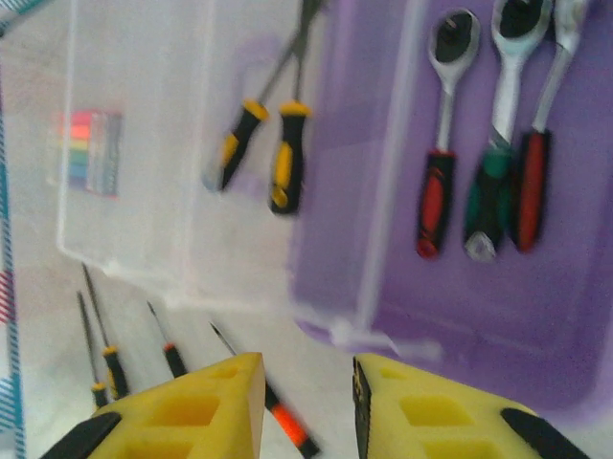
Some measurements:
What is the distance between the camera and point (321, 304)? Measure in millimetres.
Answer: Looks like 293 mm.
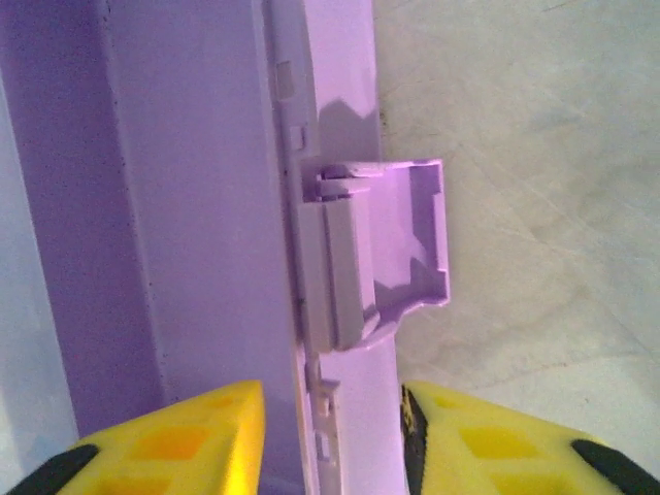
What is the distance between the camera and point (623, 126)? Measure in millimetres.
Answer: Looks like 113 mm.
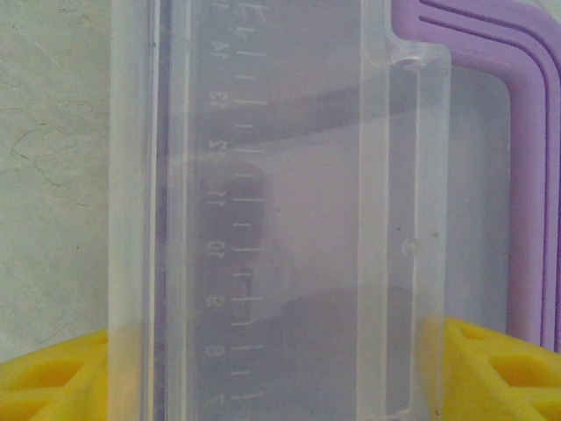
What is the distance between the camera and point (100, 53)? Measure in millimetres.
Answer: Looks like 158 mm.
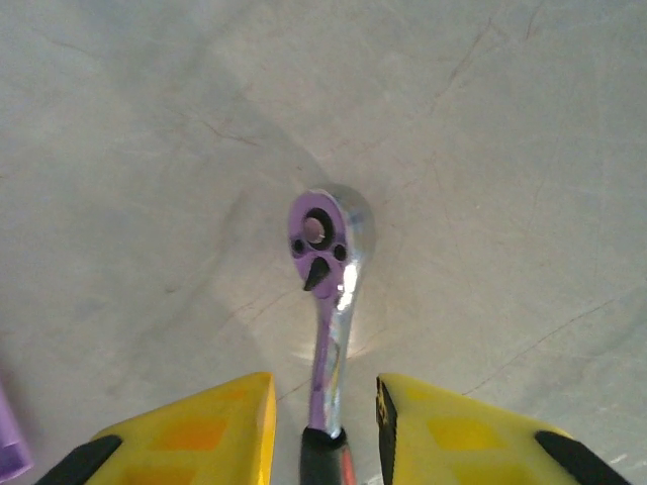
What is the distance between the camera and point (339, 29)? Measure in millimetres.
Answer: Looks like 134 mm.
